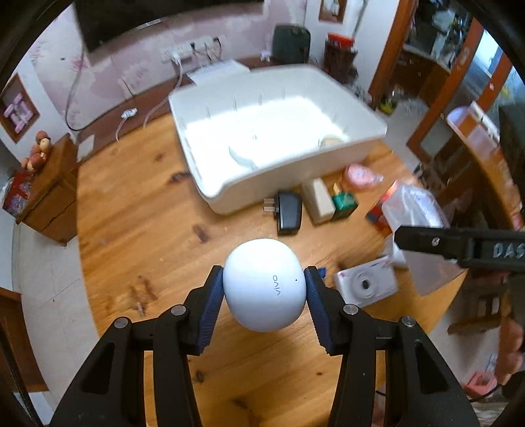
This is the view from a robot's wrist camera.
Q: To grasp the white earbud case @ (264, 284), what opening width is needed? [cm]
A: 4.5 cm.
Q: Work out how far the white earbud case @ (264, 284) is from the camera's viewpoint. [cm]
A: 9.9 cm.
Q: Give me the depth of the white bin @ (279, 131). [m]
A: 0.353 m.
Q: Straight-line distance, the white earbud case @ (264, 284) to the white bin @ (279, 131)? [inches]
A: 12.7 in.
